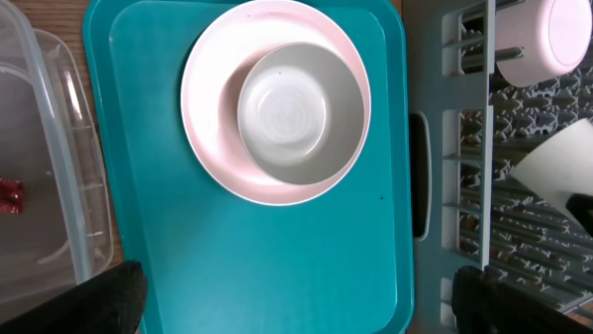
Comparing how far pixel <343, 201> and pixel <103, 81> are from the camera, the farther is pixel <343, 201>.
Looking through the camera, pixel <11, 184> is about 22.3 cm away.
The estimated depth of pixel <514, 265> from the camera is 43.7 cm.
